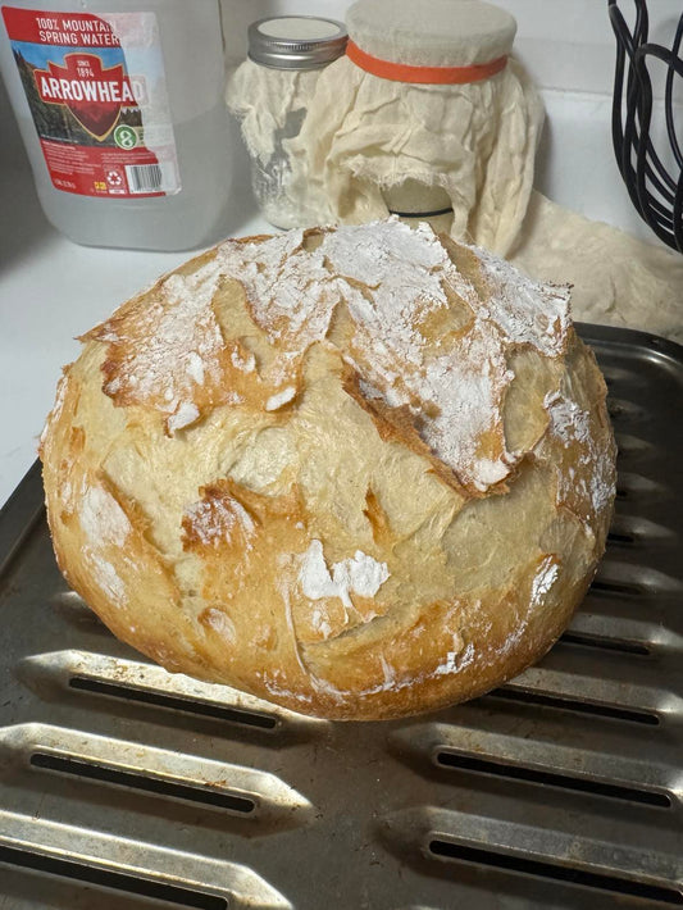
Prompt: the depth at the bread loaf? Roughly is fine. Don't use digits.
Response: five hundred sixty-five millimetres

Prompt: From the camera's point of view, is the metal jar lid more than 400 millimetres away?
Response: yes

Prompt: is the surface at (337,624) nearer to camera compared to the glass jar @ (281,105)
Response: yes

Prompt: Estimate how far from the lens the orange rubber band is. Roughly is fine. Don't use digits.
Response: seven hundred sixty-three millimetres

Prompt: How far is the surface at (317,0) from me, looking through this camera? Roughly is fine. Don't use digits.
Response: eight hundred seventy-four millimetres

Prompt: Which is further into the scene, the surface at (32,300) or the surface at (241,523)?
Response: the surface at (32,300)

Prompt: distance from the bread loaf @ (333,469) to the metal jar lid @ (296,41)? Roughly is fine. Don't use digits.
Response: three hundred eighty-seven millimetres

